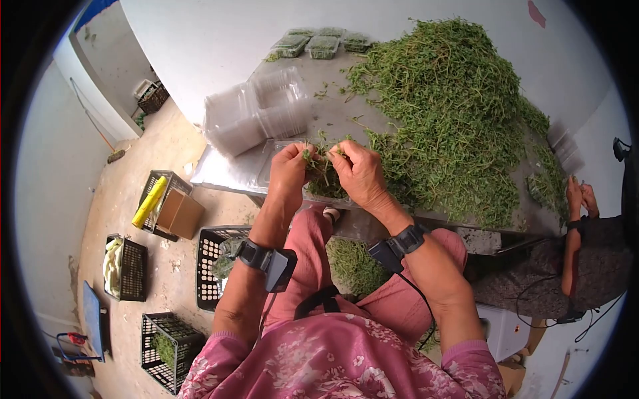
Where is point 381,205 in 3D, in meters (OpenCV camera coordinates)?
(0.081, 0.001, 0.298)

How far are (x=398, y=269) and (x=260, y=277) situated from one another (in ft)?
0.732

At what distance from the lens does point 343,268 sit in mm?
1105

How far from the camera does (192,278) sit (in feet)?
3.626

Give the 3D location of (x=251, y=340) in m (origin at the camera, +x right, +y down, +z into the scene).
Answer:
(-0.121, 0.216, 0.260)

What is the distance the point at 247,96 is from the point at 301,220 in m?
0.344

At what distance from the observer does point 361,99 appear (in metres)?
0.520

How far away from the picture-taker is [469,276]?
94.3cm

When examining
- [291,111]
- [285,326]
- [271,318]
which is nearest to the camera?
[285,326]

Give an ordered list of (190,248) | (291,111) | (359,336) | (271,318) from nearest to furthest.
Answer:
(359,336)
(291,111)
(271,318)
(190,248)

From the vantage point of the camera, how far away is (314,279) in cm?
49.4

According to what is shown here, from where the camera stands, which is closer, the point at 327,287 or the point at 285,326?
the point at 285,326

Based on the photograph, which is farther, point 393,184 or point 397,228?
point 393,184

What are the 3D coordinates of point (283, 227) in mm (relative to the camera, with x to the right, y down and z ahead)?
(-66, 34, 309)

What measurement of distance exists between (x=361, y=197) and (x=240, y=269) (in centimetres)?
21.5

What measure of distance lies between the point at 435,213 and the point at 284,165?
0.320 meters

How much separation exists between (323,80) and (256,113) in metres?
0.326

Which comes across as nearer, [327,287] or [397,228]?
[397,228]

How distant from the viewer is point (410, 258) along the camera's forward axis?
0.994 feet

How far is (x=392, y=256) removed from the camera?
0.312m

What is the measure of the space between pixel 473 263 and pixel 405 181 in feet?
3.133

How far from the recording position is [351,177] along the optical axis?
0.298 m

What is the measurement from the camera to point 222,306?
26.5 centimetres
